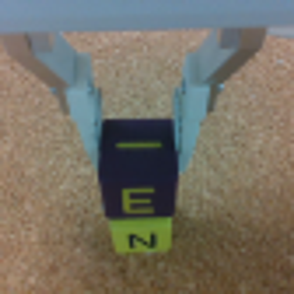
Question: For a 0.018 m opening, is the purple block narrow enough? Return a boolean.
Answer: false

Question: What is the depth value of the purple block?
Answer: Estimated at 0.167 m.

